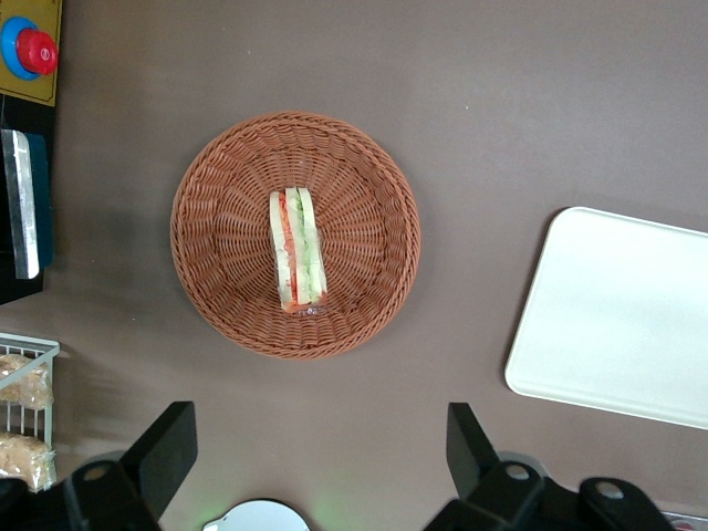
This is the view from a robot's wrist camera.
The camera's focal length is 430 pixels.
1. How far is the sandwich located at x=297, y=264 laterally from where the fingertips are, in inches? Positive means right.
-2.0
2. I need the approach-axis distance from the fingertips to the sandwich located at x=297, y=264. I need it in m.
0.304
